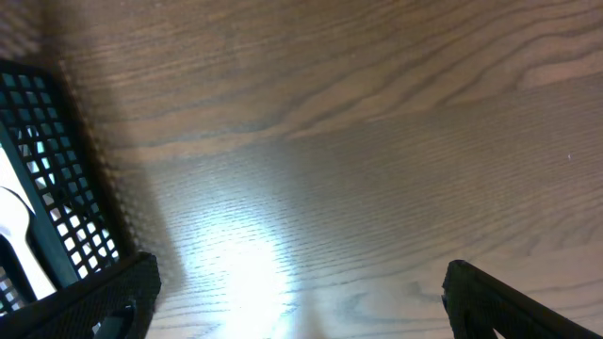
How far must the fingertips go to be at the black basket at x=76, y=235? No need to be exact. ~233 mm
